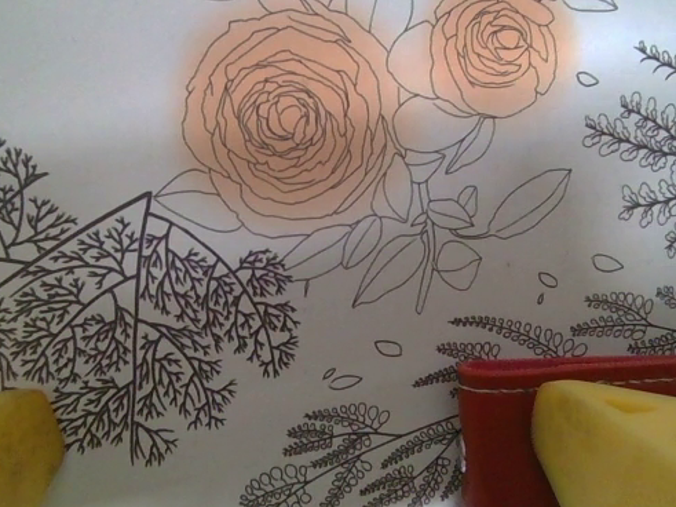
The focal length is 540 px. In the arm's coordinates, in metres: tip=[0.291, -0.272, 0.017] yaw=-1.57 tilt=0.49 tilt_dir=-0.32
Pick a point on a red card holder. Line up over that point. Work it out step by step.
Red card holder: at (508, 502)
Spot straight below the gripper: (303, 394)
Gap right in the image ≈ 0.037 m
Gap up in the image ≈ -0.020 m
Image right, in the arm's axes = (cos(yaw), sin(yaw)) = (cos(-1.57), sin(-1.57)) = (0.001, -1.000)
Image up, in the arm's axes = (-sin(yaw), cos(yaw)) = (1.000, 0.001)
Move = gap right × image right + gap up × image up = 0.037 × (0.001, -1.000) + (-0.020) × (1.000, 0.001) = (-0.020, -0.037) m
New position = tip + move = (0.291, -0.272) + (-0.020, -0.037) = (0.271, -0.309) m
Length of the move = √((-0.020)² + (-0.037)²) = 0.042 m
Lined up already (within 0.02 m)? 0.042 ≥ 0.02, so no
